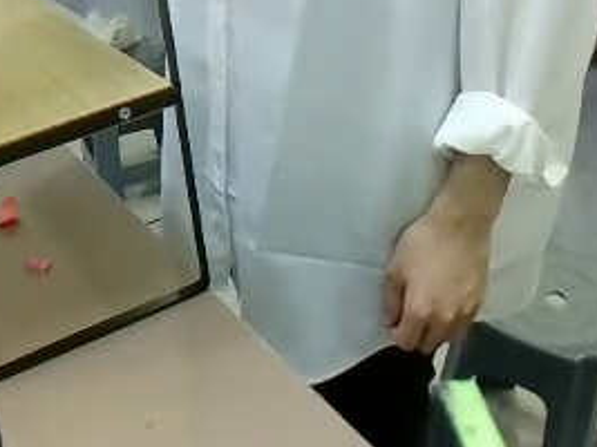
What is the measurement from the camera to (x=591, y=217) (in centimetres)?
201.7

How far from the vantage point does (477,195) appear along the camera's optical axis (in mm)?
565

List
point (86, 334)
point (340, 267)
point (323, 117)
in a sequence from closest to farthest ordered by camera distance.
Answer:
point (86, 334), point (323, 117), point (340, 267)

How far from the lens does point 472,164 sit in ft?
1.857

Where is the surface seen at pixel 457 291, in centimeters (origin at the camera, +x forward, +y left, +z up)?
(56.3, -11.3, -4.8)

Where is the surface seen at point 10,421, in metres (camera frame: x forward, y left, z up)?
(0.476, 0.179, -0.127)

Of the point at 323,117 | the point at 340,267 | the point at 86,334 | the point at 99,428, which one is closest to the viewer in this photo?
the point at 99,428

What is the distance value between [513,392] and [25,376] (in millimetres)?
1115

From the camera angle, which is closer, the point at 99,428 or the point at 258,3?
the point at 99,428

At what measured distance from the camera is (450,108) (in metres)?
0.572

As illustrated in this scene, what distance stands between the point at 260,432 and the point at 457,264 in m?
0.191

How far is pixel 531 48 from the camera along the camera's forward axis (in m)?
0.519

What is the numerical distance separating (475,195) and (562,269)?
0.755 meters

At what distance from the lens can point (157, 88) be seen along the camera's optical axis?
494 mm

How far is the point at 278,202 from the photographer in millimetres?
635

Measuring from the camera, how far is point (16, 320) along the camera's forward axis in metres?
0.560

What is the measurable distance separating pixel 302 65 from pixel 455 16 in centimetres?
11.6

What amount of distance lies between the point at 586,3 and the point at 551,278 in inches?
30.87

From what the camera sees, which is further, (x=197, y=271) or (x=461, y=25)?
(x=197, y=271)

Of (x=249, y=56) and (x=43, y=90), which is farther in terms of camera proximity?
(x=249, y=56)

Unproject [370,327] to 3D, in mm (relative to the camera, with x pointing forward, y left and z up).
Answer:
(684, -62, -88)

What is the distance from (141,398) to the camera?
0.493 metres

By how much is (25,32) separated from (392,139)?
0.307m
